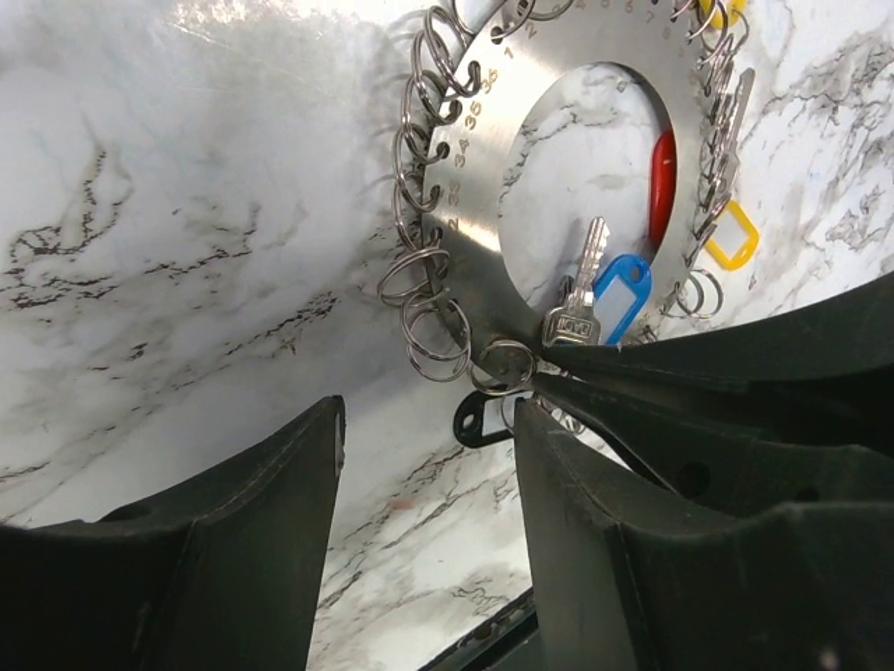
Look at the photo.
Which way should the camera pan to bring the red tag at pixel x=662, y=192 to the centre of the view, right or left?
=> right
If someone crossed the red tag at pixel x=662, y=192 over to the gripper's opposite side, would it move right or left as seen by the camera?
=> left
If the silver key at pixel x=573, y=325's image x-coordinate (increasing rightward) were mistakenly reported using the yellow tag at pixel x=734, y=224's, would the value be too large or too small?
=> too large
